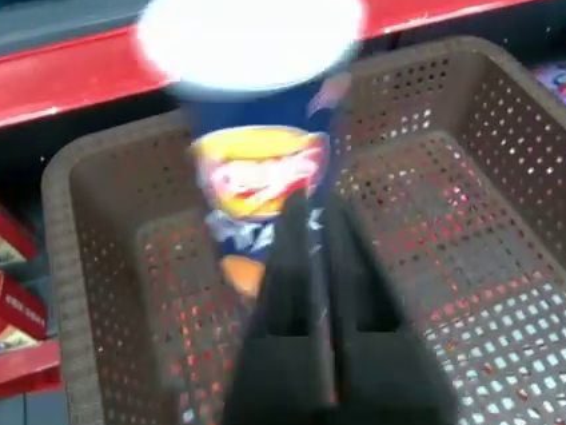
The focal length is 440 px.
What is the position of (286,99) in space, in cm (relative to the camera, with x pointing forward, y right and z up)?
(15.1, 0.1, 3.9)

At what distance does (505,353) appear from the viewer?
292 mm

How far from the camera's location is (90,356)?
8.69 inches

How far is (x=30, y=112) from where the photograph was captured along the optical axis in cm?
27.8

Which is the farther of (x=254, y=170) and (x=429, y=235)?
(x=429, y=235)

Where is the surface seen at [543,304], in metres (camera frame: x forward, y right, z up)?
(0.312, 0.187, -0.066)

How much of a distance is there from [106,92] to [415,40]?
252mm

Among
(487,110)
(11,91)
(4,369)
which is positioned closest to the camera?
(11,91)

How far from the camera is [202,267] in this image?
334 mm

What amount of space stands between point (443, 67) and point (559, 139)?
104mm

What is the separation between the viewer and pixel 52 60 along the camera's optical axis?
270 mm

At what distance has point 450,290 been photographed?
0.319 metres

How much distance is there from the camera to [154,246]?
1.121 feet

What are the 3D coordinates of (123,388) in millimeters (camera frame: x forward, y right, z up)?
(236, -86, -95)

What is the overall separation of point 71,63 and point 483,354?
327mm

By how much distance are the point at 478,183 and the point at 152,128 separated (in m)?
0.264

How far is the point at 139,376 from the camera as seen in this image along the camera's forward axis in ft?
0.857

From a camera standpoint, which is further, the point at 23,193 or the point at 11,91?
the point at 23,193

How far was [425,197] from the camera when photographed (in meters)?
0.361

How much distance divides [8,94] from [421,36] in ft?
1.030

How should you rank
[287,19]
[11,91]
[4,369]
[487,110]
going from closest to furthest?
[287,19] → [11,91] → [487,110] → [4,369]

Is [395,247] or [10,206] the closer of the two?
[395,247]

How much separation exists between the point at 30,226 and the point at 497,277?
58.5cm
